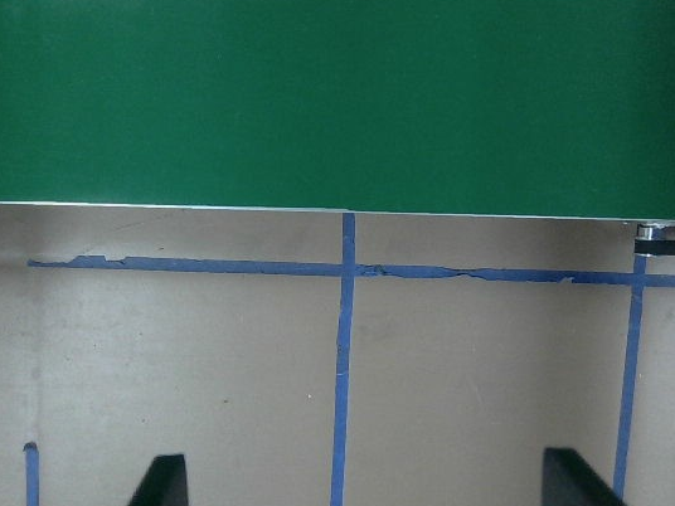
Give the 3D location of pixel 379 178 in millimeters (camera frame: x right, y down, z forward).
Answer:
(28, -50, 389)

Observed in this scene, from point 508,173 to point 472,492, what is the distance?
0.896 feet

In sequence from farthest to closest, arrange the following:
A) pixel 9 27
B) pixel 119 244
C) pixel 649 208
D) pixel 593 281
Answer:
pixel 593 281, pixel 119 244, pixel 649 208, pixel 9 27

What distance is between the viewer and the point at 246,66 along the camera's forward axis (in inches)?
14.93

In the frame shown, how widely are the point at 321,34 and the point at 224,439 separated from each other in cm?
31.9

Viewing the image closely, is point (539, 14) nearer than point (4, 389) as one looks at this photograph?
Yes

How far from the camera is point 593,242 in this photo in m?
0.48

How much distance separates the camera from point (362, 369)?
0.48 meters

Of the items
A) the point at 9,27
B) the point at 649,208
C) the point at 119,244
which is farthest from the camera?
the point at 119,244

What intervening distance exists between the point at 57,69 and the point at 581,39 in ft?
1.12

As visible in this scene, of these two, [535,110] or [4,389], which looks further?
[4,389]

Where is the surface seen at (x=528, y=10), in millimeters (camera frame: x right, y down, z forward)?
(125, -158, 387)

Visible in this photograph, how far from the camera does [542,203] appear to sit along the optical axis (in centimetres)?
39.7

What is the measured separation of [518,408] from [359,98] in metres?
0.29

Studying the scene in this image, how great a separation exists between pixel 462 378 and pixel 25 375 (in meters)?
0.35

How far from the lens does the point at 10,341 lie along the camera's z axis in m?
0.45

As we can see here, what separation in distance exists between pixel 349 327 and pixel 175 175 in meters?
0.18

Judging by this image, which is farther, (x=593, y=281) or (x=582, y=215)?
(x=593, y=281)

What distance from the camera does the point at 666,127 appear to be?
401 millimetres

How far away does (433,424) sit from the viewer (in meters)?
0.49

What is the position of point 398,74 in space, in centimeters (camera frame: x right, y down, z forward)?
(4.0, -11.7, 38.6)

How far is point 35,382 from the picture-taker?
45.8cm

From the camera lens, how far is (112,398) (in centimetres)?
46.4
